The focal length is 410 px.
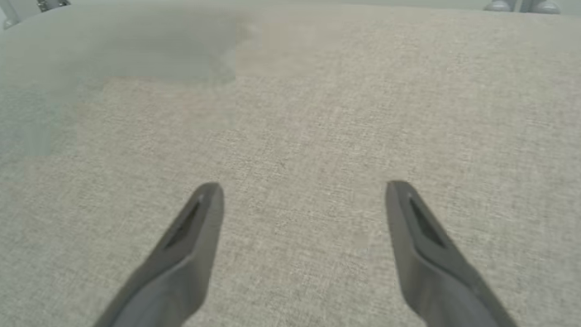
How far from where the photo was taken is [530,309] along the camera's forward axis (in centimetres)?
16.7

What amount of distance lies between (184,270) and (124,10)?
1.612ft

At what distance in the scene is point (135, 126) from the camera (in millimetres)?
298

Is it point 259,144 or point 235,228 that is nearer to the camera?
point 235,228

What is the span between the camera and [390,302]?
179 mm

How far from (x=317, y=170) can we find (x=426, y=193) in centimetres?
6.1

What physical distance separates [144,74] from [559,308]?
13.05 inches

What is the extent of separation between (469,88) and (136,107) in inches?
9.56

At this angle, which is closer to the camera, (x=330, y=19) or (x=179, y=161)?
(x=179, y=161)

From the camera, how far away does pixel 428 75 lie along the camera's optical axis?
28.8 cm

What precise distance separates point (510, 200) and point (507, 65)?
12.8 cm

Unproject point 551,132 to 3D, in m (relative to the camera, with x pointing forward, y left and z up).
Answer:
(0.232, -0.150, 0.017)

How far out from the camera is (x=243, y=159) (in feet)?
0.83

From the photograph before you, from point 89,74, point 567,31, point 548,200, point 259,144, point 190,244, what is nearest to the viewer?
point 190,244

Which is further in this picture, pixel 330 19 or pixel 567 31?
pixel 330 19

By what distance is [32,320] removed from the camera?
207 mm

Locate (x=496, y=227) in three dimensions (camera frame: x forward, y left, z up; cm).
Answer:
(19.5, -9.8, -3.0)

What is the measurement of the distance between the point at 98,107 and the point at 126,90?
0.086 ft

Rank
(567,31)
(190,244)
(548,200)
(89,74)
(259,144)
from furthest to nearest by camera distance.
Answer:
1. (89,74)
2. (567,31)
3. (259,144)
4. (548,200)
5. (190,244)

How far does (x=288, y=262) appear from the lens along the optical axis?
0.20 metres

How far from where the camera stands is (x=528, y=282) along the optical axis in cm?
17.5

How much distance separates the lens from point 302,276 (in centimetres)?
19.4

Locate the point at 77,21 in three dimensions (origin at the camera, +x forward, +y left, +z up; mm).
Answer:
(496, 263, 175)
